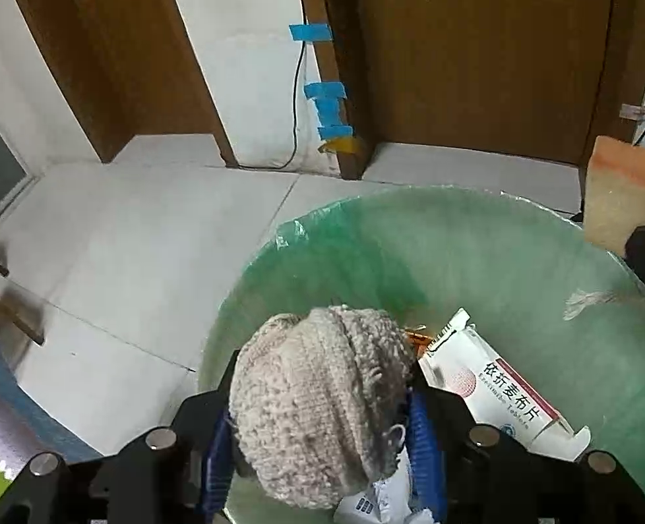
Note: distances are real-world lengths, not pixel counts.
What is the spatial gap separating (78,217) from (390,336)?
6.433 feet

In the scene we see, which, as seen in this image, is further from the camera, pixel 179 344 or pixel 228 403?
pixel 179 344

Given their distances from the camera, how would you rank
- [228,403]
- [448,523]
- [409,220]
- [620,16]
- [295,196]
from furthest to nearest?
[295,196] → [620,16] → [409,220] → [228,403] → [448,523]

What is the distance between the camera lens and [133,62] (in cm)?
158.5

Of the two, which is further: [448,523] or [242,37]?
[242,37]

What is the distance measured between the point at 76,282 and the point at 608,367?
1642 mm

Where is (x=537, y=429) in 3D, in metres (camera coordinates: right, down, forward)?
(0.138, 0.107, 0.218)

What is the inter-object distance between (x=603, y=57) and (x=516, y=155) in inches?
20.40

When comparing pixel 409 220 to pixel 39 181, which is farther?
pixel 39 181

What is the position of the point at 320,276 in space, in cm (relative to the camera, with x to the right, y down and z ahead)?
(-0.1, 1.0, 27.5)

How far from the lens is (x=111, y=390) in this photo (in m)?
1.049

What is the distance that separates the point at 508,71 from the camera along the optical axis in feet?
3.624

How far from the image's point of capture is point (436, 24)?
107.2cm

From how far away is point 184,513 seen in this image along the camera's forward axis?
0.196ft

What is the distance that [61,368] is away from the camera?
1127 mm

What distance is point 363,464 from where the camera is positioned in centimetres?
8.4

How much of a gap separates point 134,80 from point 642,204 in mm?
2072

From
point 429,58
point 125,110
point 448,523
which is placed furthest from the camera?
point 125,110

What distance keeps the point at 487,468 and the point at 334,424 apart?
0.033 m

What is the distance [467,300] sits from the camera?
30.5cm

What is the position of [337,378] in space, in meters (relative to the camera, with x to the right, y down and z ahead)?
(0.003, 0.025, 0.084)

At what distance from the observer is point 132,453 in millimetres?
67

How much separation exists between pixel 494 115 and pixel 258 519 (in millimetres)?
1406
